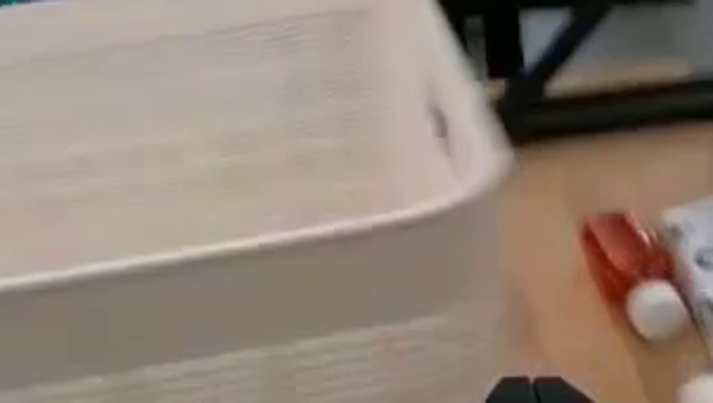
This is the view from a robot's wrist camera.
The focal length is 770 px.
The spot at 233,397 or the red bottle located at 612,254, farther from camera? the red bottle located at 612,254
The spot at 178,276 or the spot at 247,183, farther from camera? the spot at 247,183
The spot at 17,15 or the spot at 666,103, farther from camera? the spot at 666,103
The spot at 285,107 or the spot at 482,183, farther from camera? the spot at 285,107
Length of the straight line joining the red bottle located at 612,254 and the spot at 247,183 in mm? 226 millimeters
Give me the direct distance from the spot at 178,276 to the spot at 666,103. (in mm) 633 millimeters
